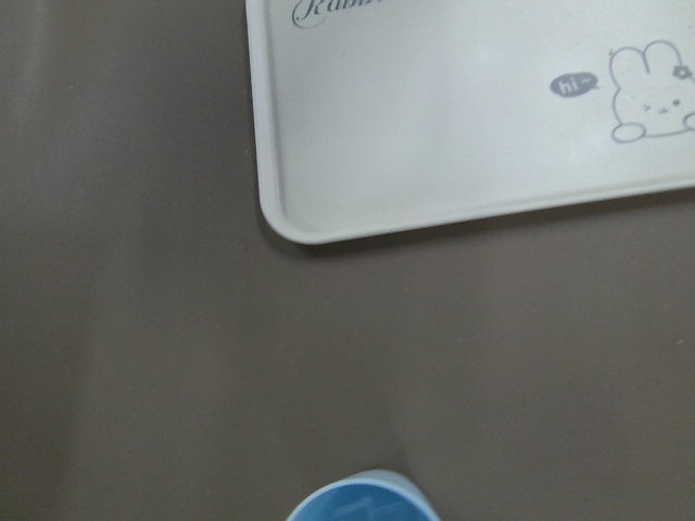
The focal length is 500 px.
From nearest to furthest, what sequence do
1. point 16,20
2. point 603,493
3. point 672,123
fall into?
1. point 603,493
2. point 672,123
3. point 16,20

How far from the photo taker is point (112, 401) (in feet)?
1.016

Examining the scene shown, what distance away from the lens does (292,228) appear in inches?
12.33

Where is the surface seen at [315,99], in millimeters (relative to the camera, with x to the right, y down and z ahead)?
(-22, -107, 335)

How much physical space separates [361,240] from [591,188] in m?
0.139

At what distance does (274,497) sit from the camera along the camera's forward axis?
28.4 centimetres

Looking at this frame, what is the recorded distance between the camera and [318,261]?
0.311 metres

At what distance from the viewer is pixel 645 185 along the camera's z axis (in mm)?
292

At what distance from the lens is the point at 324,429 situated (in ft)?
0.946

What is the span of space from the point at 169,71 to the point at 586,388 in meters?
0.339

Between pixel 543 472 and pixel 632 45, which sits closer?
pixel 543 472

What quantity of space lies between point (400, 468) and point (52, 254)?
26.4 cm

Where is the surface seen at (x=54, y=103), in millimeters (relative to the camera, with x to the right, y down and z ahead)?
(-215, -113, 365)

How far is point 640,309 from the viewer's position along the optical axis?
0.279 meters

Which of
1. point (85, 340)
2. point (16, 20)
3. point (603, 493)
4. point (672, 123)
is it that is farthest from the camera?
point (16, 20)

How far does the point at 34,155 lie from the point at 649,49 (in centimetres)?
41.8

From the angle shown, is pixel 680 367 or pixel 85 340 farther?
pixel 85 340

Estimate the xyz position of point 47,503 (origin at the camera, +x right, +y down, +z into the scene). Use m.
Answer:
(-0.182, 0.147, 0.301)

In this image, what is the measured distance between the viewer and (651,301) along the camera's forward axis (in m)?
0.280

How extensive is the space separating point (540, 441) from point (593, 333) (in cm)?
6.6

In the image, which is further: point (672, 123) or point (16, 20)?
point (16, 20)

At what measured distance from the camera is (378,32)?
0.339m

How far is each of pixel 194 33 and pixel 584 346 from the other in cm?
33.2
